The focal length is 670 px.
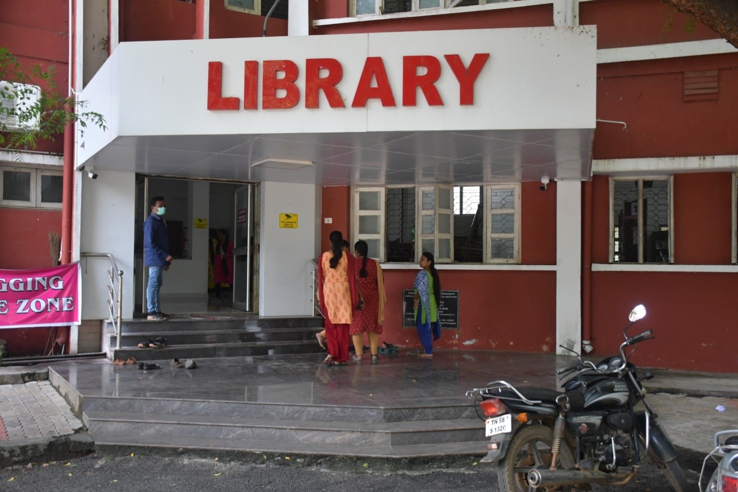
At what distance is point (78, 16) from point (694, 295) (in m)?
9.68

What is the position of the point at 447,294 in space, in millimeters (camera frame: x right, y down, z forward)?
(1248, 777, 10695)

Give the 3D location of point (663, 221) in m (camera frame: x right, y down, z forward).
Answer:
(4.37, -0.37, 9.95)

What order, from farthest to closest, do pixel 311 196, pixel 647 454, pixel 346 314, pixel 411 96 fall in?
1. pixel 311 196
2. pixel 346 314
3. pixel 411 96
4. pixel 647 454

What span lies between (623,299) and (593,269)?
0.61 meters

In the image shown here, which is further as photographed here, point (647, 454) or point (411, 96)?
point (411, 96)

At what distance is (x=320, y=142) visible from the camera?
7.96 metres

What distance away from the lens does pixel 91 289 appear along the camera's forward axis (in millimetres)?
9625

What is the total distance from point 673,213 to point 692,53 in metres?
2.27

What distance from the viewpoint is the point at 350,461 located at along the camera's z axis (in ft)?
18.8

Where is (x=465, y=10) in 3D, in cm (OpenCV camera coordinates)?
(153, -375, 1066)

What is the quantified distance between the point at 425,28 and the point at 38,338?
753 centimetres

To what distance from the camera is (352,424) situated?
633 centimetres

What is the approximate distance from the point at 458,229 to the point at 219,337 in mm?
4168

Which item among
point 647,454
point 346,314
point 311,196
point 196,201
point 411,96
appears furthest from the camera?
point 196,201

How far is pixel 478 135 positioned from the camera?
751 cm

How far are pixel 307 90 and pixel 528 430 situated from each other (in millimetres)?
4502

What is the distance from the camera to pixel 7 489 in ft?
16.7

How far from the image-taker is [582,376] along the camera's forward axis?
478 cm

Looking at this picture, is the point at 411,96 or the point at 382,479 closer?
the point at 382,479

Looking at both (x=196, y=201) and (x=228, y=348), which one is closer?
(x=228, y=348)

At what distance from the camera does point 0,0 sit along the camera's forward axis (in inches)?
375

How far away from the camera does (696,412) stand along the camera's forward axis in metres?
7.46
